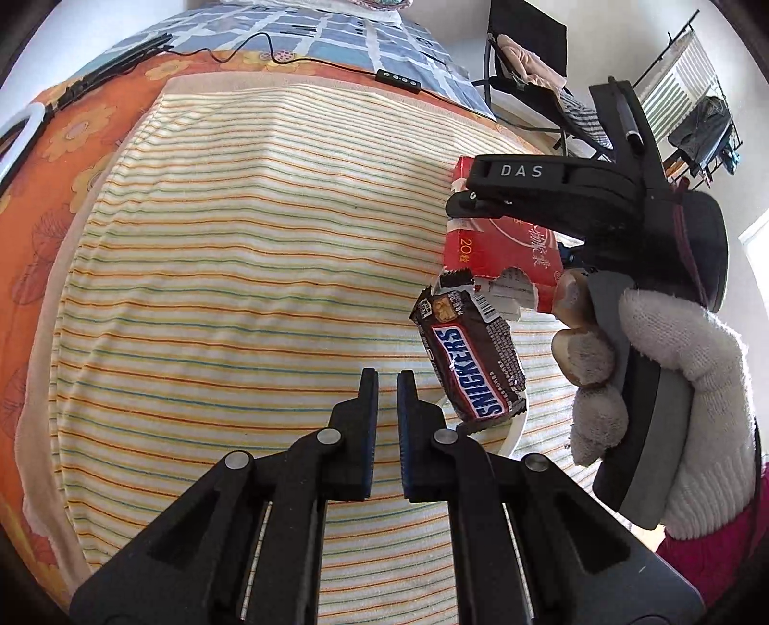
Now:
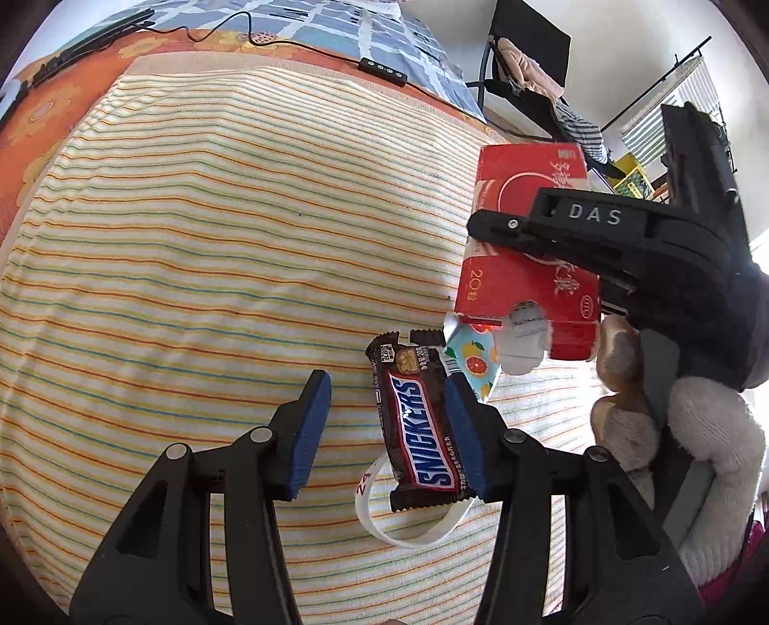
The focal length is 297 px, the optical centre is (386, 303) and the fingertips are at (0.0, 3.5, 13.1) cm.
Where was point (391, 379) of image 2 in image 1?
[434, 331]
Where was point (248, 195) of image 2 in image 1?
[309, 193]
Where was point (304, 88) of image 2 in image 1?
[337, 101]
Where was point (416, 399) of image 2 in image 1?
[459, 343]
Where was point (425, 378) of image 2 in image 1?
[462, 322]
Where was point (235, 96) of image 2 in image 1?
[281, 111]
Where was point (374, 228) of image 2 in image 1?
[416, 216]
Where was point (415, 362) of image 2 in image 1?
[450, 308]
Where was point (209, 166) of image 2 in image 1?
[273, 170]
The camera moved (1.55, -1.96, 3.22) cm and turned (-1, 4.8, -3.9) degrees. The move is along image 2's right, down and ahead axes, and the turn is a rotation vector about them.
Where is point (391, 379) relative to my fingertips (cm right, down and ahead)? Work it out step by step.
Same point in image 1: (434, 331)
Lens distortion: small
Without the rotation = (434, 331) rotated by (1, -4.8, 3.9) degrees = (407, 328)
Disparity in y = 328 − 379 = -51 px
Pixels from centre = 328 − 303 = 25 px
Depth = (focal length × move down − pixels from centre × move ahead) ÷ disparity = (297 × (-1.96) − 25 × 3.22) ÷ (-51) = (-582.12 − 80.5) ÷ (-51) = -662.62 ÷ (-51) = 13.0 cm
Right of the camera = (x − centre x) × depth ÷ focal length = (391 − 386) × 13.0 ÷ 297 = 0.2 cm
Down from the camera = (y − centre y) × depth ÷ focal length = (379 − 303) × 13.0 ÷ 297 = 3.3 cm
From the fingertips = (right, down, depth) − fingertips = (0.2, 3.3, 13.0) − (0.0, 3.5, 13.1) = (0.2, -0.2, -0.1) cm
Between the fingers? yes
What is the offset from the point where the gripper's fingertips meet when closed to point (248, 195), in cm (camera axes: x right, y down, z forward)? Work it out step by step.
Same point in image 1: (309, 193)
Lens distortion: too large to triangulate
Depth ≈ 13.8 cm
Right of the camera ≈ -7.3 cm
Down from the camera ≈ -5.8 cm
From the fingertips = (right, down, depth) − fingertips = (-7.3, -5.8, 13.8) − (0.0, 3.5, 13.1) = (-7.3, -9.3, 0.7) cm
Between the fingers? no
